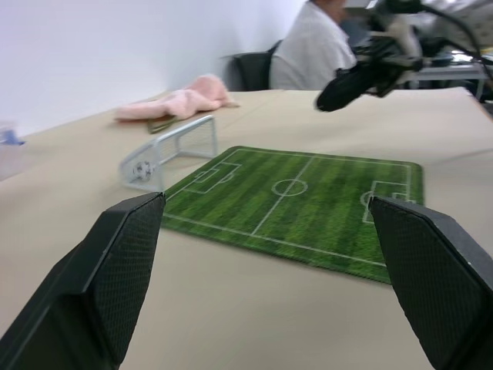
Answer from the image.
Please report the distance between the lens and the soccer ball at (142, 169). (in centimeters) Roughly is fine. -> 34 centimeters from the camera.
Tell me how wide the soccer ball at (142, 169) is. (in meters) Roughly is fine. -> Looks like 0.02 meters.
